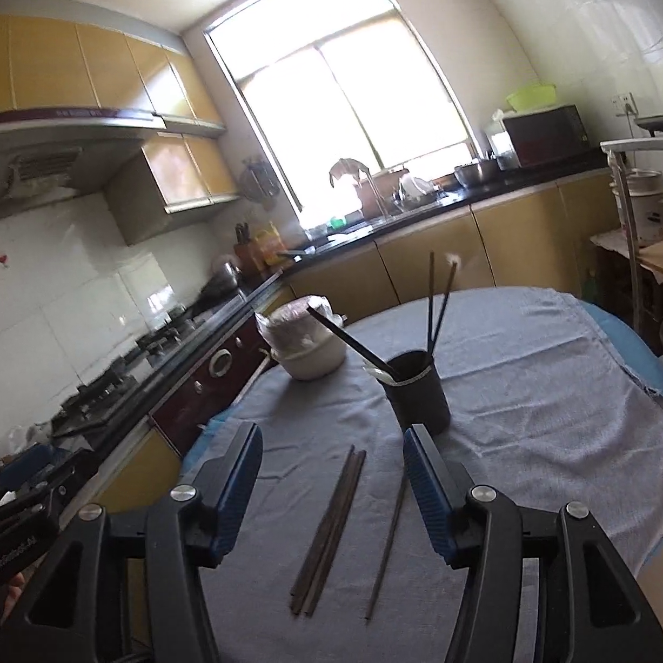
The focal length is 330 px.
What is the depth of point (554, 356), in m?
0.433
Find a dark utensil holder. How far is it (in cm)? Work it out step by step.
Pixel: (418, 400)
Edges: (390, 404), (441, 386)
Size in the image = √((441 - 390)² + (404 - 386)²) = 54 px
Real size ≈ 7.0 cm
Distance = focal length · real size / size in the image = 330 · 7.0 / 54 = 42.8 cm
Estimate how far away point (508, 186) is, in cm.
108.0
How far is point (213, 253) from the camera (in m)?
1.950
